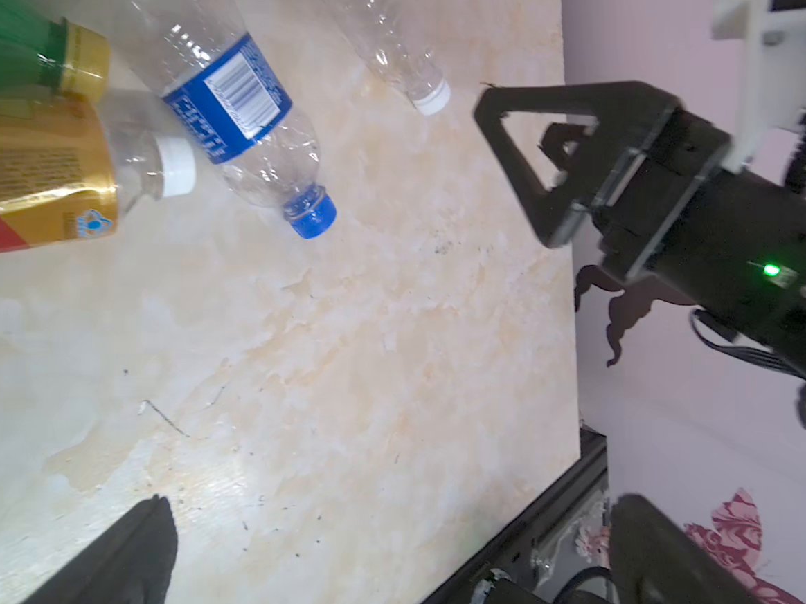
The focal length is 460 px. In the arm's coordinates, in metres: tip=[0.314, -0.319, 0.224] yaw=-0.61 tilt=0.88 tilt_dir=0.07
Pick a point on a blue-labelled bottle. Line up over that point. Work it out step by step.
Blue-labelled bottle: at (230, 104)
Spot straight below the gripper: (107, 378)
Offset right in the picture ~ 0.038 m
Offset up in the picture ~ 0.132 m
Picture right, in the arm's axes = (cos(yaw), sin(yaw)) = (cos(-0.61), sin(-0.61)) = (0.820, -0.573)
Picture up, in the arm's axes = (-sin(yaw), cos(yaw)) = (0.573, 0.820)
Move = offset right * picture right + offset up * picture up = 0.038 * (0.820, -0.573) + 0.132 * (0.573, 0.820) = (0.107, 0.086) m
Target = tip + move = (0.314, -0.319) + (0.107, 0.086) = (0.421, -0.233) m
Length of the move = sqrt(0.107**2 + 0.086**2) = 0.137 m
Lined up already (within 0.02 m)? 0.137 >= 0.02, so no
